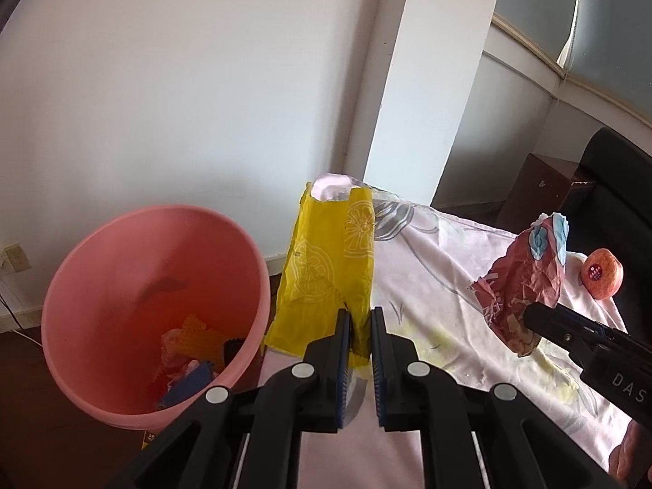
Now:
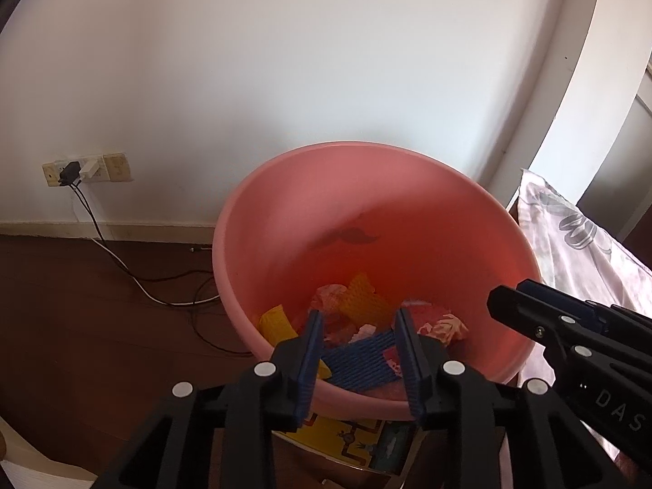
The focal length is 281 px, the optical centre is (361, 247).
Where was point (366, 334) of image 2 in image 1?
[191, 369]
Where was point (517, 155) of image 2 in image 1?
[356, 153]
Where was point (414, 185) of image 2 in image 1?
[188, 232]
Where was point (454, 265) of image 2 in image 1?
[238, 293]
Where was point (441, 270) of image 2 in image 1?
[235, 300]
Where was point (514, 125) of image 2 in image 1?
[349, 124]
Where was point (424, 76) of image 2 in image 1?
[242, 105]
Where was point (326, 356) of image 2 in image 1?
[167, 393]
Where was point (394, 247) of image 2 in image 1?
[201, 287]
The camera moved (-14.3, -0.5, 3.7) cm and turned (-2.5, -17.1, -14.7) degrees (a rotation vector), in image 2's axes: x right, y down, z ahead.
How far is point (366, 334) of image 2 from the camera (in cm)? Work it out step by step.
Same point in image 1: (191, 369)
Lens distortion: too large to triangulate
Depth ≈ 27.8 cm
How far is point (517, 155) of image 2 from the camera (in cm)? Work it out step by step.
Same point in image 1: (356, 153)
Lens distortion: too large to triangulate
Depth ≈ 59.5 cm
